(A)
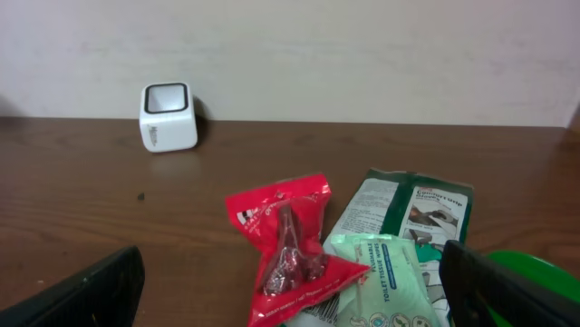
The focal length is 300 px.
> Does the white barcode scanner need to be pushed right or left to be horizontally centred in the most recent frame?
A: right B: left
A: right
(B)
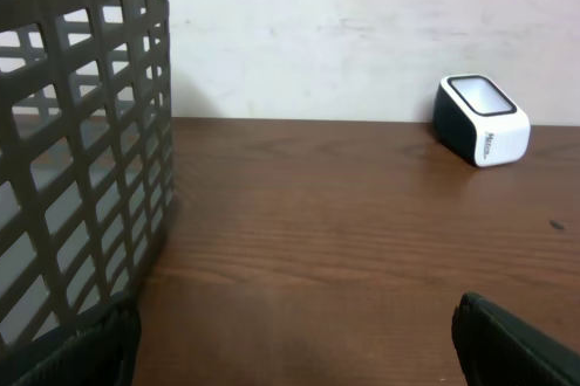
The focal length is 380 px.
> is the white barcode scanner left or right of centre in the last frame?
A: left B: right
B: right
